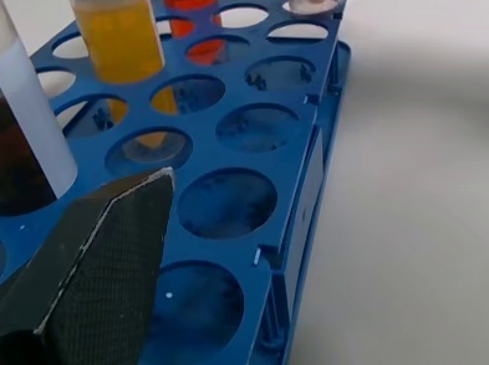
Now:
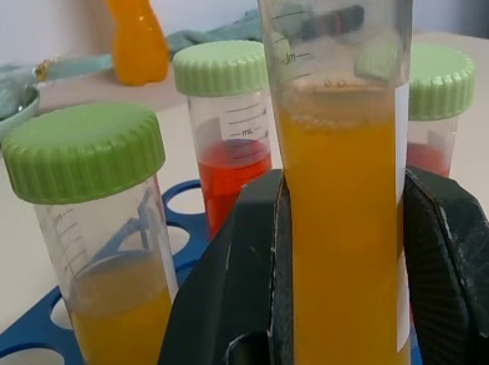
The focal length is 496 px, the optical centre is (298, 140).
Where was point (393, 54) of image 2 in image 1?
moved
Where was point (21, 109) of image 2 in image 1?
out of view
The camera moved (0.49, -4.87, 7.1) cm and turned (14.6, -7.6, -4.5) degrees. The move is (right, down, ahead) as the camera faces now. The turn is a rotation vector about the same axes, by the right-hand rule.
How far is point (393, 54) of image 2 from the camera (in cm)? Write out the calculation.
In image 1: it moved, so can't triangulate
Depth by eye: about 8.2 cm
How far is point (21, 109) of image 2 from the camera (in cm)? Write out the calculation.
In image 1: out of view, so can't triangulate
Depth by eye: about 43.7 cm
